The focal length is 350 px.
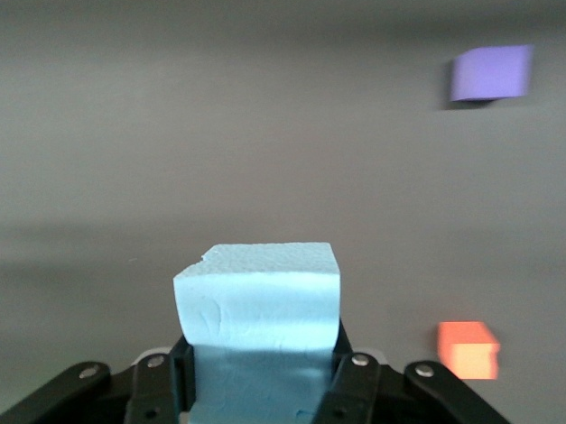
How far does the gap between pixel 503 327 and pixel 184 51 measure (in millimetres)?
665

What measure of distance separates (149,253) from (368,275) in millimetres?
374

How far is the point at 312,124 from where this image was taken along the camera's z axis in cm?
52.3

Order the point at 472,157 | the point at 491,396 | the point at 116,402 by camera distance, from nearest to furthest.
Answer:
1. the point at 116,402
2. the point at 472,157
3. the point at 491,396

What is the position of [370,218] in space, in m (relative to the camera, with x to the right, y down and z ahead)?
(0.137, 0.011, 0.547)

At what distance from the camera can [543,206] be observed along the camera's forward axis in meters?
0.51

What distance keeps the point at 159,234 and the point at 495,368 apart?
24.05 inches

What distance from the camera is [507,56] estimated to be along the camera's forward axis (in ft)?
1.39

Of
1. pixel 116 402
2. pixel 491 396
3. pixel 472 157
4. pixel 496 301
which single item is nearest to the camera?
pixel 116 402

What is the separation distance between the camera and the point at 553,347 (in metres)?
0.56

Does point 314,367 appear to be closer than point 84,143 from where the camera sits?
Yes

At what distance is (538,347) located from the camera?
565mm

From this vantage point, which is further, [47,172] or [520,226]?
[47,172]

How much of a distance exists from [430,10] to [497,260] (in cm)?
38.1

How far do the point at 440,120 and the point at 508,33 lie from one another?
0.14 metres

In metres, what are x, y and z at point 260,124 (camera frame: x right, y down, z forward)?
(-0.034, -0.133, 0.532)

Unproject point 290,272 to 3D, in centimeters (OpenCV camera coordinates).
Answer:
(0.3, 2.2, 12.5)

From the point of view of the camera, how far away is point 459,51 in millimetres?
478

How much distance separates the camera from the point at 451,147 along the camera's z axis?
0.51 m

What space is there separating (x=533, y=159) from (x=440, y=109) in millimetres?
154

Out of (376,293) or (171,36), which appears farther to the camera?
(376,293)

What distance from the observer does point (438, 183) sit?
20.59 inches

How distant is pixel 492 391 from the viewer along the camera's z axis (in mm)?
593
